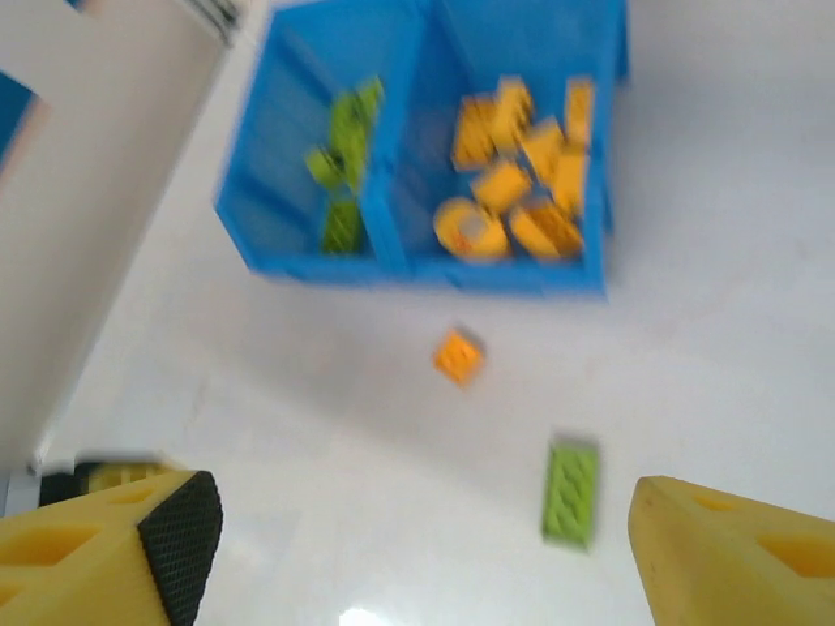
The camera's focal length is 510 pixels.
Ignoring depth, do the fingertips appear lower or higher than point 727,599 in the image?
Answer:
In the image, the fingertips appear higher than point 727,599.
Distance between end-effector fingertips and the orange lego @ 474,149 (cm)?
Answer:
Roughly 39.1cm.
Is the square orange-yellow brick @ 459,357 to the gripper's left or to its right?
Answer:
From what I can see, right.
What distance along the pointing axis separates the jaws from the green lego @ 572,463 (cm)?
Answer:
Approx. 20.3cm.
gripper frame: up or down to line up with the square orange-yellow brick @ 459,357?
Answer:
Go down.
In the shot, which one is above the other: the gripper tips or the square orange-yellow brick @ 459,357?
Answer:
In the shot, the square orange-yellow brick @ 459,357 is above the gripper tips.
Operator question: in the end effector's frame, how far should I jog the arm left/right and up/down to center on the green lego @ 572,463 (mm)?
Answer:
Shift 106mm to the right and 182mm down.
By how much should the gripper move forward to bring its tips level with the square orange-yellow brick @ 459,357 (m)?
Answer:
0.279m along the approach axis.
